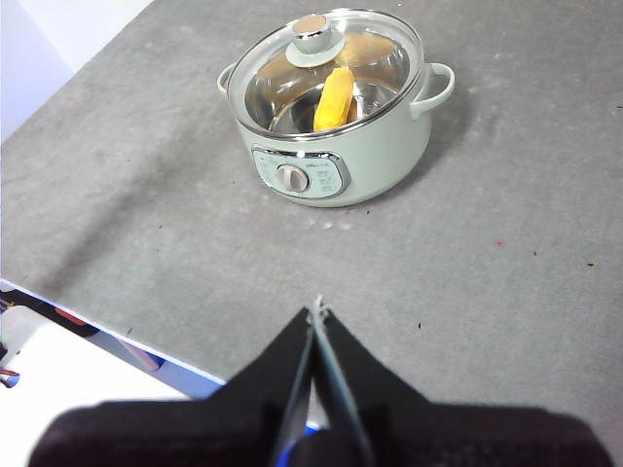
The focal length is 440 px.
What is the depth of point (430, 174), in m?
0.57
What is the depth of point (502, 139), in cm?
57.2
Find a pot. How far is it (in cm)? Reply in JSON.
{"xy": [336, 161], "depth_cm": 48.0}
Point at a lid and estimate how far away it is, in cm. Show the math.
Location: (336, 73)
Edge pixels: (228, 94), (422, 53)
Size in the image = √((422 - 228)² + (94 - 53)²) = 198 px
True size ≈ 23.8 cm
Depth = focal length × true size / size in the image = 440 × 23.8 / 198 = 52.9 cm
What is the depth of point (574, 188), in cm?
50.6
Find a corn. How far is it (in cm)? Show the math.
Location: (336, 97)
Edge pixels: (320, 97), (350, 104)
Size in the image = √((350 - 320)² + (104 - 97)²) = 31 px
True size ≈ 3.7 cm
Depth = focal length × true size / size in the image = 440 × 3.7 / 31 = 52.5 cm
